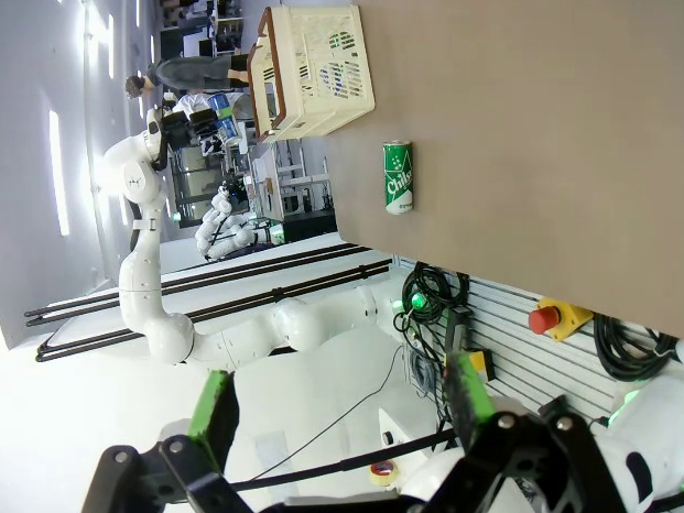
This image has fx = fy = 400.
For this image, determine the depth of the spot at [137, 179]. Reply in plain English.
The spot at [137, 179] lies at roughly 85.8cm from the camera.
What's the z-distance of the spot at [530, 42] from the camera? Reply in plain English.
Along the camera's viewing axis, the spot at [530, 42] is 38.6cm out.
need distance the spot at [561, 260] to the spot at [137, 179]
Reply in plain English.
The vector from the spot at [561, 260] to the spot at [137, 179] has a length of 89.1cm.
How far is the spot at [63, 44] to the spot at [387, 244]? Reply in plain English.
The spot at [387, 244] lies at a distance from the spot at [63, 44] of about 430.2cm.
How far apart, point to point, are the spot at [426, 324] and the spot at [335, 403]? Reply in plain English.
The spot at [426, 324] and the spot at [335, 403] are 123.1cm apart.
